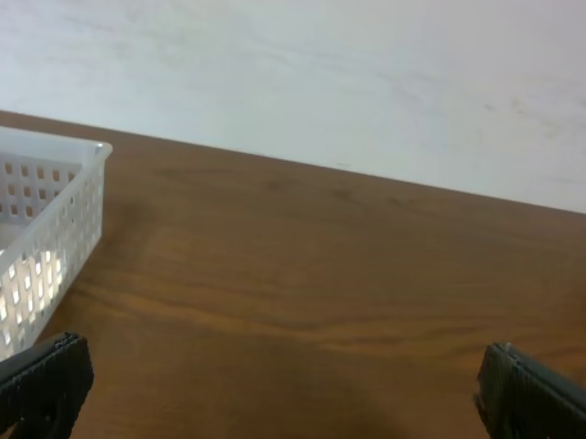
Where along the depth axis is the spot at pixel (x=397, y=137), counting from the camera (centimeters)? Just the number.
59.8
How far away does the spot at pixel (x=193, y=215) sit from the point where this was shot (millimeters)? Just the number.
450
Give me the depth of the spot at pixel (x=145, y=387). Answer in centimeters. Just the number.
26.7
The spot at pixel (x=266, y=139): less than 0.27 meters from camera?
no
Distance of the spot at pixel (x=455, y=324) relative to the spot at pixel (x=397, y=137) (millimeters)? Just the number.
307
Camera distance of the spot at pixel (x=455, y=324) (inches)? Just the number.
14.7
